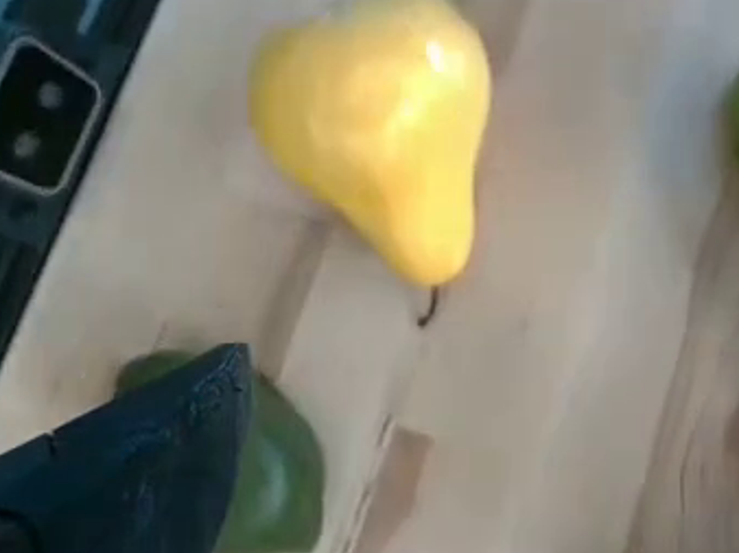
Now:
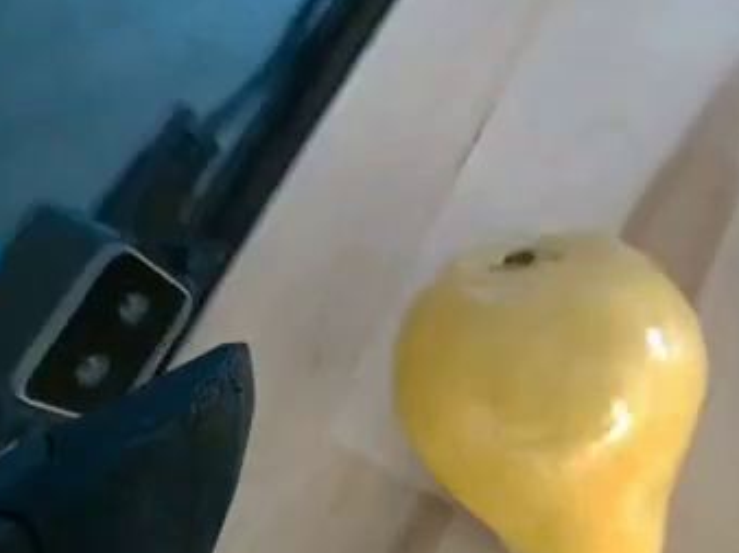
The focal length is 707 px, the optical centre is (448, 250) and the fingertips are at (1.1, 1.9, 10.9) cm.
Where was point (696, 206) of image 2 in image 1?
out of view
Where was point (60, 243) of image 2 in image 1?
out of view
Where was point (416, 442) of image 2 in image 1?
[278, 158]
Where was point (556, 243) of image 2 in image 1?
out of view
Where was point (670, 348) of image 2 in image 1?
[453, 57]
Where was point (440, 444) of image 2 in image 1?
[295, 155]
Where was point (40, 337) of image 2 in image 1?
out of view
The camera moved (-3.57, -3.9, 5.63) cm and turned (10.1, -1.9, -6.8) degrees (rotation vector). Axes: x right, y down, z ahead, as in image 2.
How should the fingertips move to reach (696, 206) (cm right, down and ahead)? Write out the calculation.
Match in image 1: out of view, so can't triangulate
Depth ≈ 22.1 cm
Right of the camera = (x − centre x) × depth / focal length = (696 − 448) × 22.1 / 707 = 7.8 cm
Down from the camera = (y − centre y) × depth / focal length = (206 − 250) × 22.1 / 707 = -1.4 cm
Offset = (right, down, depth) − fingertips = (7.8, -1.4, 22.1) − (1.1, 1.9, 10.9) = (6.7, -3.3, 11.2) cm
Would closing now pinch that exact spot? no
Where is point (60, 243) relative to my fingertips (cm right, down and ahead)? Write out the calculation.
Match in image 1: out of view, so can't triangulate
Depth ≈ 16.7 cm
Right of the camera = (x − centre x) × depth / focal length = (60 − 448) × 16.7 / 707 = -9.2 cm
Down from the camera = (y − centre y) × depth / focal length = (243 − 250) × 16.7 / 707 = -0.2 cm
Offset = (right, down, depth) − fingertips = (-9.2, -0.2, 16.7) − (1.1, 1.9, 10.9) = (-10.3, -2.1, 5.8) cm
Would closing now pinch that exact spot? no
